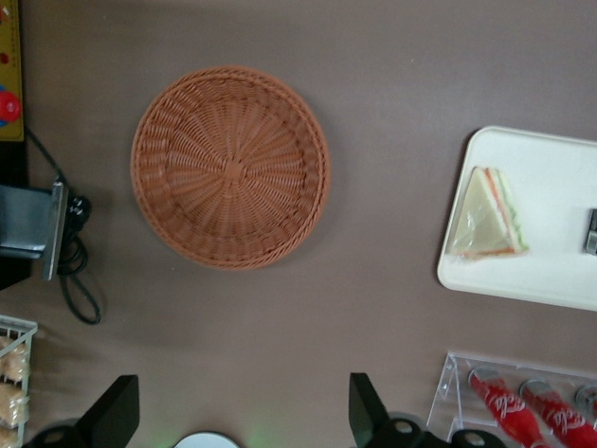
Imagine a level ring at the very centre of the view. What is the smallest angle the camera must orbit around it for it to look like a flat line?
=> approx. 78°
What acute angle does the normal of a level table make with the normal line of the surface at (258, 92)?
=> approx. 61°
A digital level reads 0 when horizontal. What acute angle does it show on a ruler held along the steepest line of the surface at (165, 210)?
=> approx. 56°
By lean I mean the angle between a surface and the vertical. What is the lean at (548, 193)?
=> approx. 89°
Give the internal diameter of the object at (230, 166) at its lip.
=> approx. 275 mm
